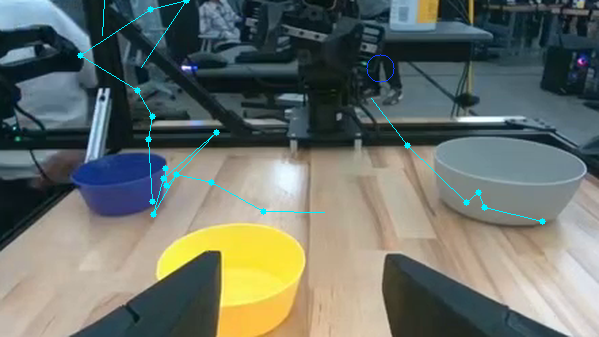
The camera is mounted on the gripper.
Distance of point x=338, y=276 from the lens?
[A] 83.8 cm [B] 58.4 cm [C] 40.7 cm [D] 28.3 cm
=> C
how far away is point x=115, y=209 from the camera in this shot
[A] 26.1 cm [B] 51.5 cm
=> B
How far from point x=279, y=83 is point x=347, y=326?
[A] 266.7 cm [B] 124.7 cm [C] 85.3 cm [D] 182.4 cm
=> C
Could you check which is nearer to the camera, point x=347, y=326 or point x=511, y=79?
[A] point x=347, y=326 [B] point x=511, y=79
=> A
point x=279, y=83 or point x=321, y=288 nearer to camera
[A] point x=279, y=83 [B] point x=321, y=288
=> B
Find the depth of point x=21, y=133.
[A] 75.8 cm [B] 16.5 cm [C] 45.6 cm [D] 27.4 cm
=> A
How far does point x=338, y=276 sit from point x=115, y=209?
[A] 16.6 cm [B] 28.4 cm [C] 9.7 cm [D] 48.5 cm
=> B
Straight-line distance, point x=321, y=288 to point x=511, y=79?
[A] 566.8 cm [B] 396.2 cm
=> A
